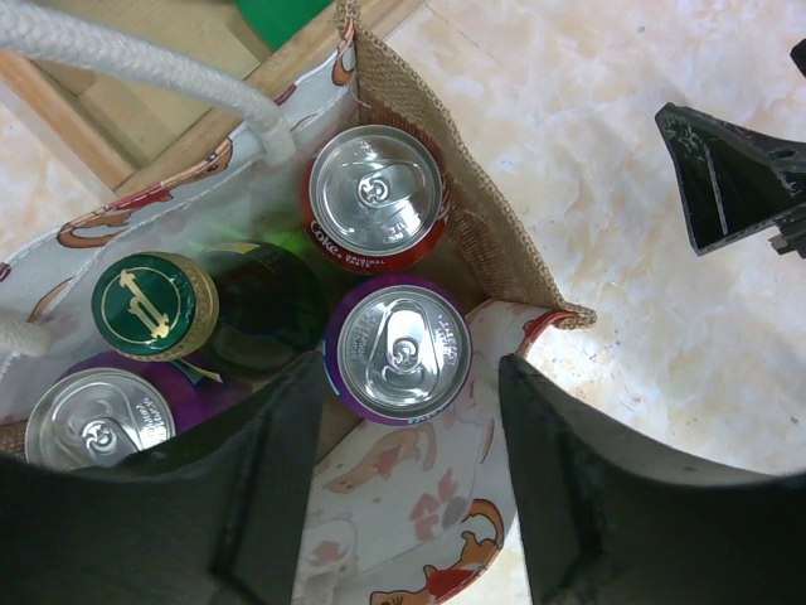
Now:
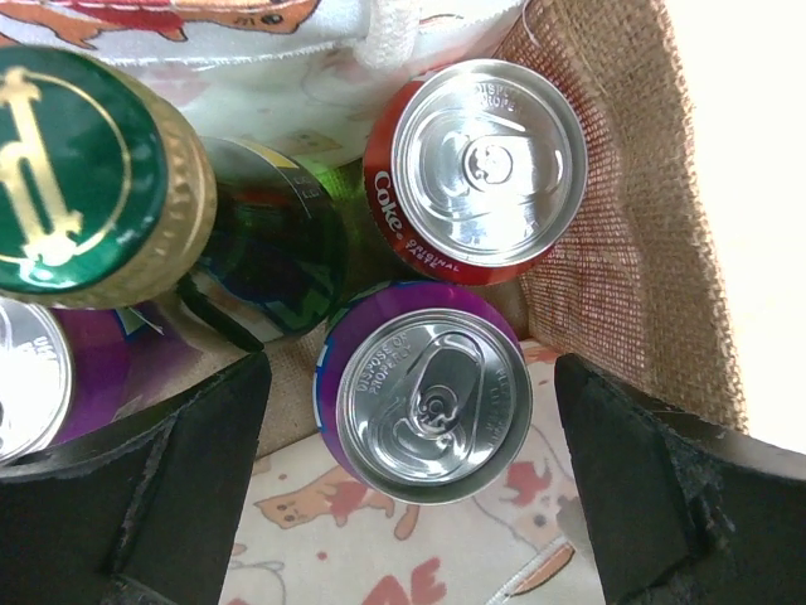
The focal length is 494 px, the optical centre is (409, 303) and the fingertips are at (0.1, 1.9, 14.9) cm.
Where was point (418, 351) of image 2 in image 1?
[380, 321]
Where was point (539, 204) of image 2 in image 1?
[417, 200]
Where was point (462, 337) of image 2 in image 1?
[405, 302]
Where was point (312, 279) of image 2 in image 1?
[298, 307]
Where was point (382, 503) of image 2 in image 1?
[411, 453]
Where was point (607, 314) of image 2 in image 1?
[494, 251]
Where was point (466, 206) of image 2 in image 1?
[372, 220]
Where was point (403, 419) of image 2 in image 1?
[386, 366]
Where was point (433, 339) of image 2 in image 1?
[386, 310]
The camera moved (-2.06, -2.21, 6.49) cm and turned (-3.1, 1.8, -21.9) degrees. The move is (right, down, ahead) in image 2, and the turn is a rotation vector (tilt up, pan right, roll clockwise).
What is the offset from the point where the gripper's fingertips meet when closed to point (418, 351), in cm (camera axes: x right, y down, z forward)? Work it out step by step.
Same point in image 1: (380, 321)
Lens distortion: small
Corrected for the turn = (380, 321) rotated by (3.1, -1.8, 21.9) degrees = (365, 280)
Shift in y = 280 - 351 = -71 px
Pixels from centre = 280 - 303 = -23 px
Depth = (focal length * move down - pixels from centre * move ahead) / shift = (494 * (-2.21) - (-23) * 6.49) / (-71) = (-1091.74 - (-149.27)) / (-71) = -942.47 / (-71) = 13.3 cm
Right of the camera = (x - centre x) * depth / focal length = (418 - 409) * 13.3 / 494 = 0.2 cm
Down from the camera = (y - centre y) * depth / focal length = (351 - 303) * 13.3 / 494 = 1.3 cm
From the fingertips = (right, down, depth) - fingertips = (0.2, 1.3, 13.3) - (0.1, 1.9, 14.9) = (0.1, -0.6, -1.6) cm
Between the fingers? maybe
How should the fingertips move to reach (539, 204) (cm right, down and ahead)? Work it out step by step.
Same point in image 1: (417, 200)
Lens distortion: small
Corrected for the turn = (417, 200) rotated by (3.1, -1.8, 21.9) degrees = (445, 180)
Shift in x = 445 - 539 = -94 px
Pixels from centre = 445 - 409 = 36 px
Depth = (focal length * move right - pixels from centre * move ahead) / shift = (494 * (-2.06) - 36 * 6.49) / (-94) = (-1017.64 - 233.64) / (-94) = -1251.28 / (-94) = 13.3 cm
Right of the camera = (x - centre x) * depth / focal length = (539 - 409) * 13.3 / 494 = 3.5 cm
Down from the camera = (y - centre y) * depth / focal length = (204 - 303) * 13.3 / 494 = -2.7 cm
From the fingertips = (right, down, depth) - fingertips = (3.5, -2.7, 13.3) - (0.1, 1.9, 14.9) = (3.4, -4.6, -1.6) cm
Between the fingers? no
